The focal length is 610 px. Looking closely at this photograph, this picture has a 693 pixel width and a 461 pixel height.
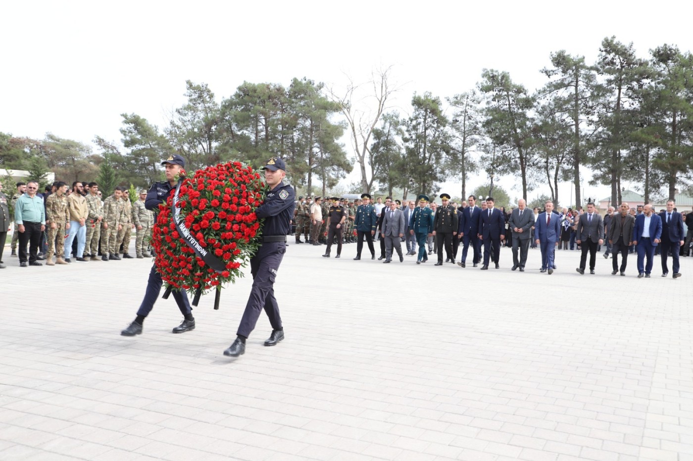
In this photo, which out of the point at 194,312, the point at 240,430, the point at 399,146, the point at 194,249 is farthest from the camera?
the point at 399,146

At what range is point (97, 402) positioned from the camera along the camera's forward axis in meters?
4.37

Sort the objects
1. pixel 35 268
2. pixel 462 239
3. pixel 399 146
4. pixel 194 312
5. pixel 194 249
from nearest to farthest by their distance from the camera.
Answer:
1. pixel 194 249
2. pixel 194 312
3. pixel 35 268
4. pixel 462 239
5. pixel 399 146

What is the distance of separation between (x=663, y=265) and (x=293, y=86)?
127 ft

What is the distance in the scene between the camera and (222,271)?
5.87 m

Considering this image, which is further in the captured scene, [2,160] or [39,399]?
[2,160]

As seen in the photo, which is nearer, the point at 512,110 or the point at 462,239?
the point at 462,239

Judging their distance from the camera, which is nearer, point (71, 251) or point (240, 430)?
point (240, 430)

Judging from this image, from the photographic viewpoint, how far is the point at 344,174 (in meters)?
52.3

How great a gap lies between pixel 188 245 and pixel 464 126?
4747 centimetres

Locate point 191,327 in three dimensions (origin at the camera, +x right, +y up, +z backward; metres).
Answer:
(-1.77, -1.11, -6.96)

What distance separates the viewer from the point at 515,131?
149 feet

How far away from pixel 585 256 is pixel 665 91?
82.4ft

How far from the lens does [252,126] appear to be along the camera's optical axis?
4850 cm

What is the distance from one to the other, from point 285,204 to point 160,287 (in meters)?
1.68

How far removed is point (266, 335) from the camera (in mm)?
6777

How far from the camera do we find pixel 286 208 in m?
5.95

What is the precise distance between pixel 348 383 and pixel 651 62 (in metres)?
40.6

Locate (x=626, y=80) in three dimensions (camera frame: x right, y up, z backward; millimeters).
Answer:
(17835, 9539, -38656)

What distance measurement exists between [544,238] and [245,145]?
113 ft

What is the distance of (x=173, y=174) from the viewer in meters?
6.32

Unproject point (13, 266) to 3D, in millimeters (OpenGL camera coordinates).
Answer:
(-7257, -788, -13250)

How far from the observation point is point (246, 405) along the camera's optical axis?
4398 millimetres
